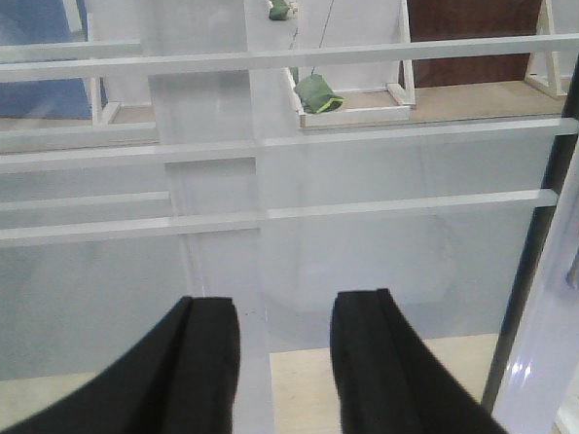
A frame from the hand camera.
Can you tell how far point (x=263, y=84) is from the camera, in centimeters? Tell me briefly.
36.1 cm, roughly.
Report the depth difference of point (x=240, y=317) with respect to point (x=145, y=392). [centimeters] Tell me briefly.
Roughly 39.3 cm.
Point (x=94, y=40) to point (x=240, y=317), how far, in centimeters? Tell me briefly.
27.4 cm
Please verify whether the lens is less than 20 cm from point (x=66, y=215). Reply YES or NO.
NO
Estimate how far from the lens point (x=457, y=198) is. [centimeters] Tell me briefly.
Point (x=457, y=198) sits about 42.9 cm away.
